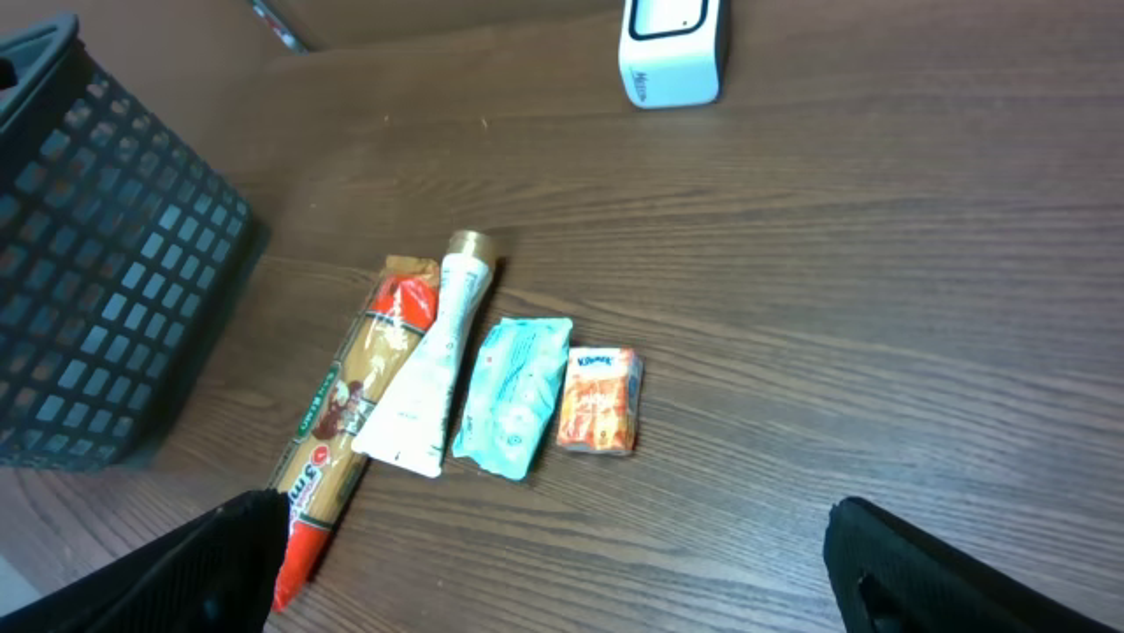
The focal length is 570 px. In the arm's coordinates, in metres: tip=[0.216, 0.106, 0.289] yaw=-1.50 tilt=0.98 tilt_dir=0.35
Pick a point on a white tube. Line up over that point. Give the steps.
White tube: pixel (399, 438)
Going straight down, the gripper lands at: (750, 595)
Error right in the picture ≈ -0.258 m
Error up in the picture ≈ 0.118 m
Picture right, in the arm's axes = (cos(yaw), sin(yaw)) = (cos(-1.50), sin(-1.50)) = (0.071, -0.997)
Picture up, in the arm's axes = (-sin(yaw), cos(yaw)) = (0.997, 0.071)
Move = error right × picture right + error up × picture up = -0.258 × (0.071, -0.997) + 0.118 × (0.997, 0.071) = (0.099, 0.266) m
Target = tip + move = (0.216, 0.106) + (0.099, 0.266) = (0.315, 0.372) m
Distance to move = √(0.099² + 0.266²) = 0.284 m
Already lined up (within 0.02 m)? 0.284 ≥ 0.02, so no
